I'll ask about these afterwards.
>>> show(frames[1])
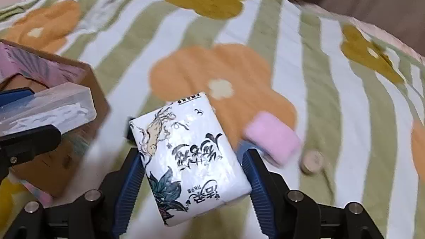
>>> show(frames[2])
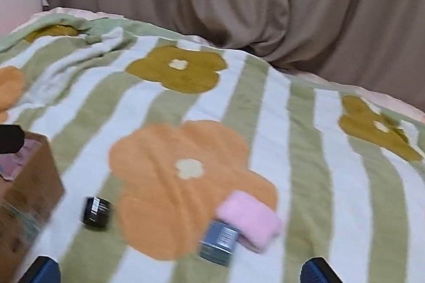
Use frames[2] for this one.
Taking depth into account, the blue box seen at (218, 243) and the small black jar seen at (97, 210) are 15.5 cm apart.
